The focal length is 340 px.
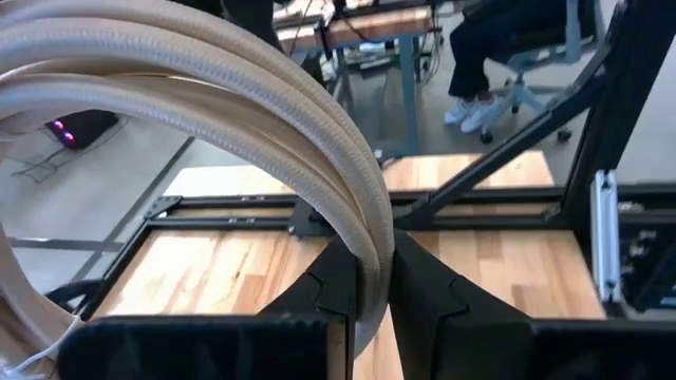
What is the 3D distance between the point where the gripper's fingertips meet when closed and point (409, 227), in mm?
452

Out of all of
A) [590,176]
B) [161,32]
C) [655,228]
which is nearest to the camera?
[161,32]

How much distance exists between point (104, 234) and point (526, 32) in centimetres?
261.2

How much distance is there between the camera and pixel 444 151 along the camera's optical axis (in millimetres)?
1817

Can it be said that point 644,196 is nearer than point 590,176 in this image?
No

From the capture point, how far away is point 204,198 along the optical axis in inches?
27.33

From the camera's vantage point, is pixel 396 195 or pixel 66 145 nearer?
pixel 396 195

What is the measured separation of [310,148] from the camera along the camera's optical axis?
0.256 ft

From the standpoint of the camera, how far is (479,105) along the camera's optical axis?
1.81 m

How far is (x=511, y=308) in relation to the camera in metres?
0.06

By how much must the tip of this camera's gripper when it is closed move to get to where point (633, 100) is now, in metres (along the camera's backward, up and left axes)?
(-0.228, 0.111, -0.282)

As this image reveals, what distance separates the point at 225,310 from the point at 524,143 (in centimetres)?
46.8

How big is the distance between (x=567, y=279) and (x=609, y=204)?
0.348 ft

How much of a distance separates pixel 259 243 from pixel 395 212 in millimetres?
242

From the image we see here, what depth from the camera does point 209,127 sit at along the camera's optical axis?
6.9 cm

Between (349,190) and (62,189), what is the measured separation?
11.365ft

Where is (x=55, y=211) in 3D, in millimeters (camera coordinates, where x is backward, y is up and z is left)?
(-2491, -136, 2098)

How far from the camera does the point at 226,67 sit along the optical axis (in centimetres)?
6.6

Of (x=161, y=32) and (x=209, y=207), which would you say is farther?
(x=209, y=207)

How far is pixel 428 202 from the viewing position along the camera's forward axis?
0.51 metres

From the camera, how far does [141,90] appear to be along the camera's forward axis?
66 mm

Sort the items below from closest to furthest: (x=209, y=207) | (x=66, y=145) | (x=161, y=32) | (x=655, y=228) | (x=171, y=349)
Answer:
(x=171, y=349)
(x=161, y=32)
(x=655, y=228)
(x=209, y=207)
(x=66, y=145)

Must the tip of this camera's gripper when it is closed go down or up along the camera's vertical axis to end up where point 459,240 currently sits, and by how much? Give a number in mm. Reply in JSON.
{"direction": "down", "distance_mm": 52}

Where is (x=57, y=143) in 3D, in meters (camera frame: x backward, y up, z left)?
(-3.353, 0.498, 2.803)

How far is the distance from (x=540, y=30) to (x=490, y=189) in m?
1.31

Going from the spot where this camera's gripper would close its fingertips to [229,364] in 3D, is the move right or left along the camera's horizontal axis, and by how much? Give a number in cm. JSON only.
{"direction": "left", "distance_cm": 2.2}

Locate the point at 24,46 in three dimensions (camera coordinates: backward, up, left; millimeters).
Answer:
(-65, 28, 60)
